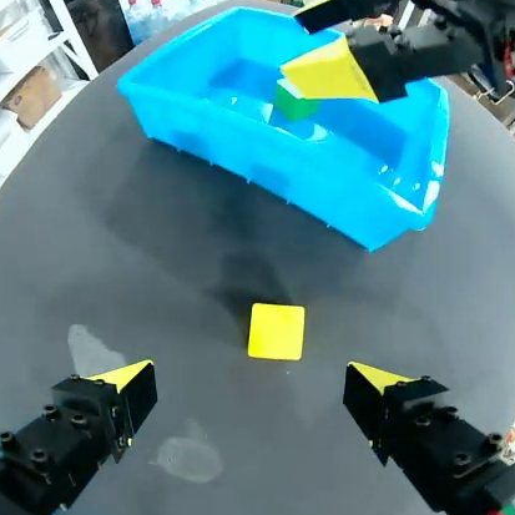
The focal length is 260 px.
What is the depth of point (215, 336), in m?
0.17
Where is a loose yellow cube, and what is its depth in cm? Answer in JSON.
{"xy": [277, 332], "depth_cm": 14.4}
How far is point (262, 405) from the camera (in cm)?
16.4
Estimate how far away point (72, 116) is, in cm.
22.4
